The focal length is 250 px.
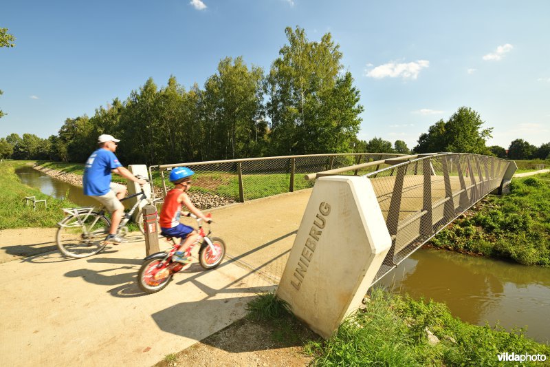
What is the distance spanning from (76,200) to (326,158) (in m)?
16.0

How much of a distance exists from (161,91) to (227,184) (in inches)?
1031

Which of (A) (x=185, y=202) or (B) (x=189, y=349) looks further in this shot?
(A) (x=185, y=202)

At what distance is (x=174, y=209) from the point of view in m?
2.88

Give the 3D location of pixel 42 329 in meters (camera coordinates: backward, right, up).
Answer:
(-2.20, -2.08, -1.30)

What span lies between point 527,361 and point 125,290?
4.38 m

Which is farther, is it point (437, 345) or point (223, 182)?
point (223, 182)

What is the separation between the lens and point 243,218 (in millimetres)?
5496

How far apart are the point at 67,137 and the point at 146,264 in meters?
85.5

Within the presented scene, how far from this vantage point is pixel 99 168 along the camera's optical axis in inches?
132

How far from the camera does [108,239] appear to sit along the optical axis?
3.59 meters

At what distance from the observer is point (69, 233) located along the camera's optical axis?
14.0 ft

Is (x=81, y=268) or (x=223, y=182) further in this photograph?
(x=223, y=182)

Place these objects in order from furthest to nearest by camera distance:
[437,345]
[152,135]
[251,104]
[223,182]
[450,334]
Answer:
[152,135] → [251,104] → [223,182] → [450,334] → [437,345]

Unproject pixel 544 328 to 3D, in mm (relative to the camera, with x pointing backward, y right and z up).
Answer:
(-4074, 4457, -2390)

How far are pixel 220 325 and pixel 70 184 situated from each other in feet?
113

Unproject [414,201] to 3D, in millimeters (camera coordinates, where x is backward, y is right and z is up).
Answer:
(-3719, 2104, -270)

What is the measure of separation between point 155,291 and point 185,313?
582 mm

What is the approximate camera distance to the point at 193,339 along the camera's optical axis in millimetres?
2086

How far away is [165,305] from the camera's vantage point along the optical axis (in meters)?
2.54

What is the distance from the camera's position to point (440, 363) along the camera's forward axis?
7.17 feet

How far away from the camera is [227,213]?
19.3 ft

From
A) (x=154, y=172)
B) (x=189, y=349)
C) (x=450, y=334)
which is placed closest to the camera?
(x=189, y=349)
